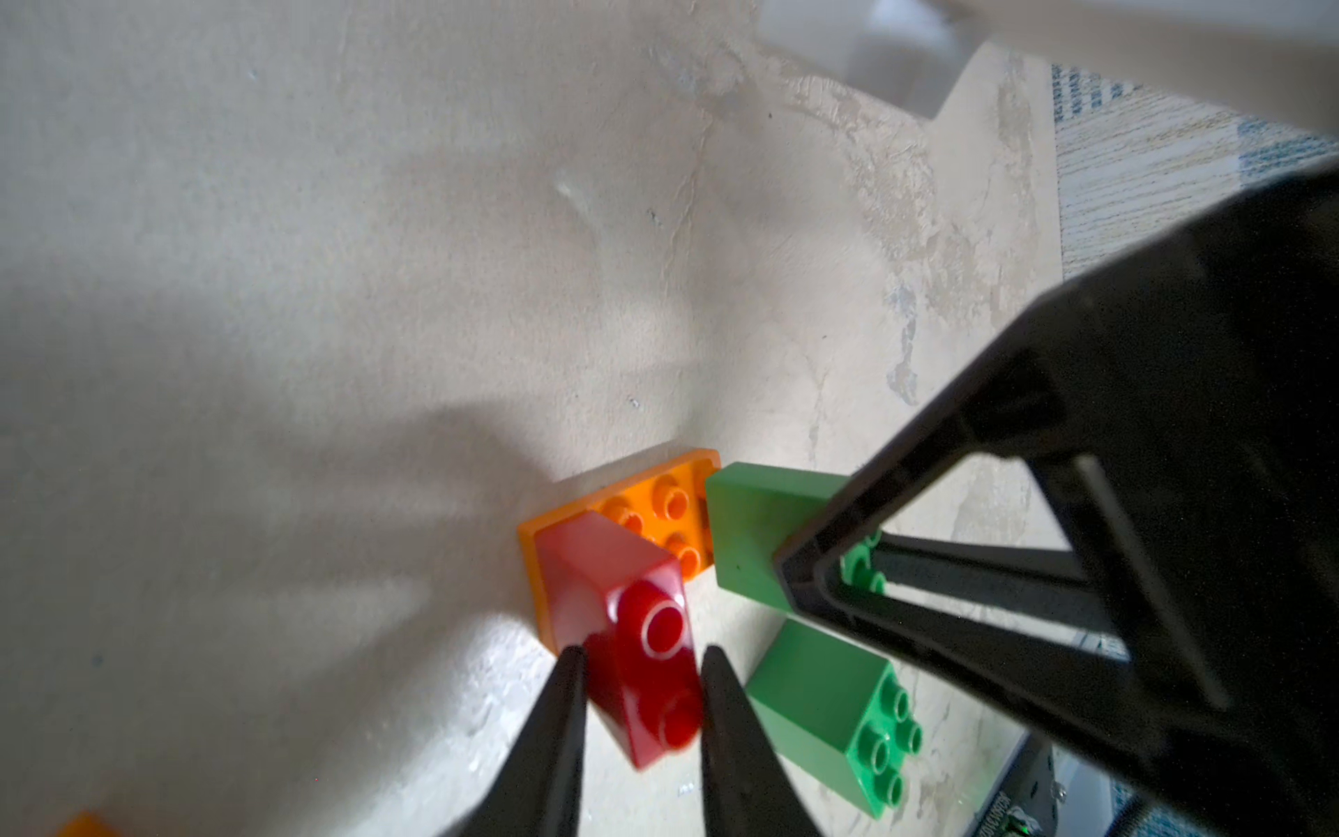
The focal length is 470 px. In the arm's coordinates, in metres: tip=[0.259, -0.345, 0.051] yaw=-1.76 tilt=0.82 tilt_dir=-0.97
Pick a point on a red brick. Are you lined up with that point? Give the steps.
Red brick: at (623, 616)
Going straight down, the gripper lands at: (648, 671)
Offset right in the picture ≈ -0.012 m
Offset up in the picture ≈ 0.015 m
Picture right, in the arm's axes = (cos(yaw), sin(yaw)) = (cos(-1.76), sin(-1.76)) = (-0.188, -0.982)
Picture up, in the arm's axes = (-sin(yaw), cos(yaw)) = (0.982, -0.188)
Move = offset right × picture right + offset up × picture up = -0.012 × (-0.188, -0.982) + 0.015 × (0.982, -0.188) = (0.017, 0.009) m
Target = tip + move = (0.259, -0.345) + (0.017, 0.009) = (0.276, -0.336) m
Distance to move = √(0.017² + 0.009²) = 0.019 m
Lined up (within 0.02 m)? 0.019 < 0.02, so yes
